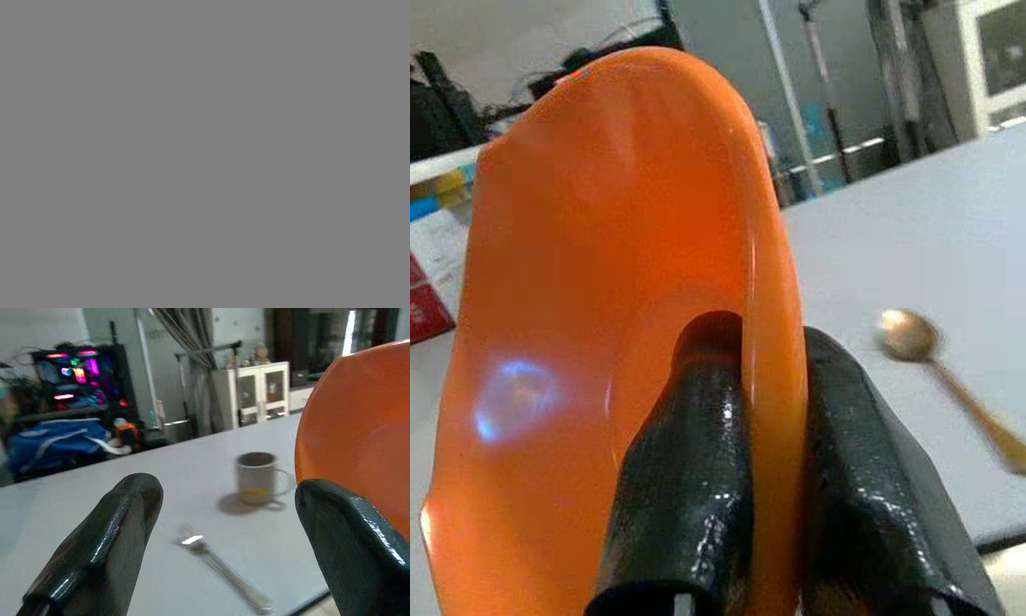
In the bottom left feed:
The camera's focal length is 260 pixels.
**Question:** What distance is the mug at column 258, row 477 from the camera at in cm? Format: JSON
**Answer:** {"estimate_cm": 45}

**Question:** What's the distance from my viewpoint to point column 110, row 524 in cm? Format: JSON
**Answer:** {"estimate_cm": 6}

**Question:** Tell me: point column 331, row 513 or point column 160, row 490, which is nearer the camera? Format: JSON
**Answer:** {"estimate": "point column 331, row 513"}

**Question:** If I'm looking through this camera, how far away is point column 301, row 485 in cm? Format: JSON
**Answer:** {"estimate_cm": 10}

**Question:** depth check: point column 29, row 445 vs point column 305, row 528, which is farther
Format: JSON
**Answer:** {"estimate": "point column 29, row 445"}

